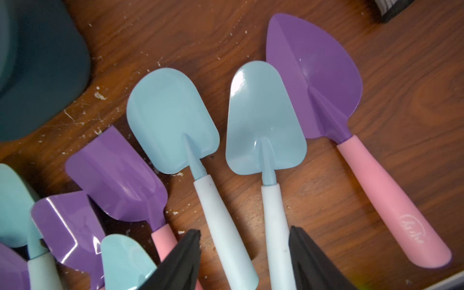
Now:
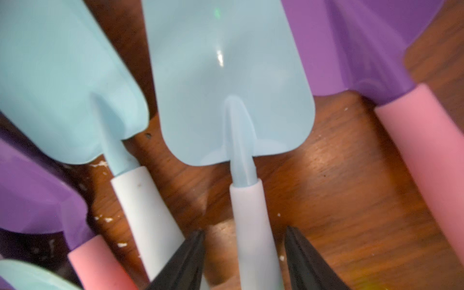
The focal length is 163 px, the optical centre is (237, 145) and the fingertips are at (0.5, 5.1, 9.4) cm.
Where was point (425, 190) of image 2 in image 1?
[367, 190]
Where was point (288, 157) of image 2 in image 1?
[293, 171]
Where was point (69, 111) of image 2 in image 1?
[170, 142]
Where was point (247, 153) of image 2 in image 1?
[271, 167]
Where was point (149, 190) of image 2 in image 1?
[214, 188]
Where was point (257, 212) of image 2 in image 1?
[277, 201]
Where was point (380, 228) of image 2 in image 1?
[349, 215]
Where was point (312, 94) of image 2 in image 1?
[305, 137]
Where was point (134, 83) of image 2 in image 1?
[214, 126]
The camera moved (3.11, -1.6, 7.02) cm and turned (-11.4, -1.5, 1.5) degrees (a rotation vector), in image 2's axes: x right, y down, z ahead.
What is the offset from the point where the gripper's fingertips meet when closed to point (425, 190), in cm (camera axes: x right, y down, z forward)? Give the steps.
Same point in image 1: (367, 190)
Lens distortion: small
With the camera's turn undone = (367, 190) rotated by (11.4, 1.5, -1.5) degrees = (370, 154)
Parallax in x = 370 - 425 = -55 px
Pixels from centre = 370 - 237 = 133 px
Depth = (focal length * move right - pixels from centre * move ahead) / parallax = (163 * 3.11 - 133 * 7.02) / (-55) = (506.93 - 933.66) / (-55) = -426.73 / (-55) = 7.8 cm
Right of the camera: about 9.0 cm
Down from the camera: about 2.0 cm
Offset = (right, down, depth) - fingertips = (9.0, 2.0, 7.8) - (0.5, 5.1, 9.4) = (8.5, -3.1, -1.6) cm
Between the fingers? no
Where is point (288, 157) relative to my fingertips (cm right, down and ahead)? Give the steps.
Same point in image 1: (293, 171)
Lens distortion: small, but non-square pixels can throw off triangulation
Depth by eye: about 9.2 cm
Right of the camera = (x - centre x) * depth / focal length = (288 - 237) * 9.2 / 163 = 2.9 cm
Down from the camera = (y - centre y) * depth / focal length = (157 - 145) * 9.2 / 163 = 0.7 cm
Offset = (right, down, depth) - fingertips = (2.9, 0.7, 9.2) - (0.5, 5.1, 9.4) = (2.4, -4.4, -0.2) cm
Between the fingers? no
